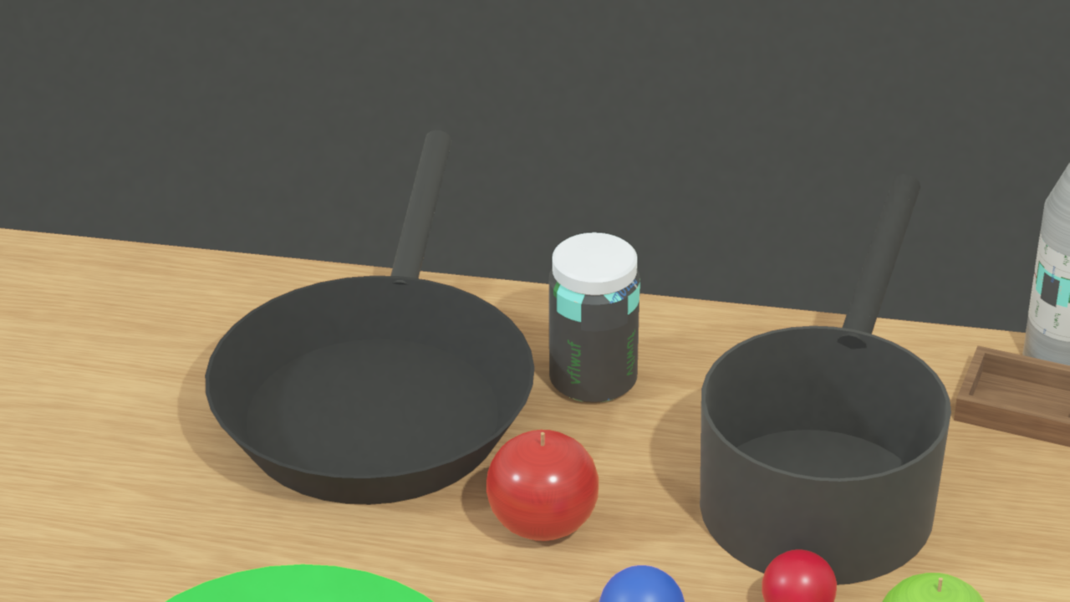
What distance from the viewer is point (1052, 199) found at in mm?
1734

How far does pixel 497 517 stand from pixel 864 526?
0.250m

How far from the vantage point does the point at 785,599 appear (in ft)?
5.130

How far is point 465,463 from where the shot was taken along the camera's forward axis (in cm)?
168.2

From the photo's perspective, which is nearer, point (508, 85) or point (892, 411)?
point (892, 411)

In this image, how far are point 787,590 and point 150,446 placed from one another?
0.489 meters

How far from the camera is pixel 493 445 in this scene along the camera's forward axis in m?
1.705

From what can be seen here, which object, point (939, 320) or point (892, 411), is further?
point (939, 320)

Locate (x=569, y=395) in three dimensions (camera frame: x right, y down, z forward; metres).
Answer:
(0.026, 0.070, 1.778)

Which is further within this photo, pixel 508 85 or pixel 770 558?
pixel 508 85

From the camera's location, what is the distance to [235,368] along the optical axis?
1775 millimetres

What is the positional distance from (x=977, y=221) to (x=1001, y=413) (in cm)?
170.2

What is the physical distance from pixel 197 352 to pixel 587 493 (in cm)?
37.1

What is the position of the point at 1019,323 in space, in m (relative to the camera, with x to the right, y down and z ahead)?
(0.651, 0.031, 3.215)

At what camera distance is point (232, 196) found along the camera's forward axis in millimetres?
3473

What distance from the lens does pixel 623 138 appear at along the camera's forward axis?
11.792 ft

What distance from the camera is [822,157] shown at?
354.9 cm
